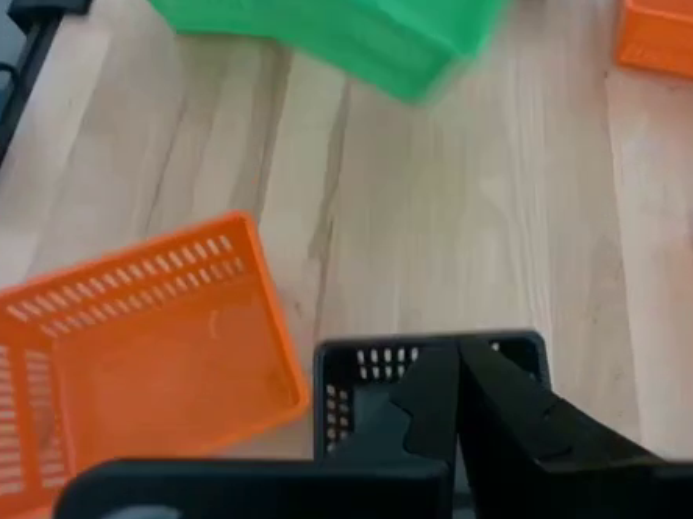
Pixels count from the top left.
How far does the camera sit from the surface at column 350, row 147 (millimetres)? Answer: The range from the camera to the surface at column 350, row 147 is 350 millimetres.
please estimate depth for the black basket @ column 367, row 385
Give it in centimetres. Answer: From the lens, the black basket @ column 367, row 385 is about 25.3 centimetres away.
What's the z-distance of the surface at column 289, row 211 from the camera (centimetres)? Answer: From the lens, the surface at column 289, row 211 is about 33.5 centimetres away.
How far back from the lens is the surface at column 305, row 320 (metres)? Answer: The surface at column 305, row 320 appears at a camera distance of 0.306 metres.
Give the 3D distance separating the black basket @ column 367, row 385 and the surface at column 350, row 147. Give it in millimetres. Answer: A straight line from the black basket @ column 367, row 385 to the surface at column 350, row 147 would be 170 millimetres long.
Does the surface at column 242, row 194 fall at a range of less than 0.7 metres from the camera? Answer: Yep
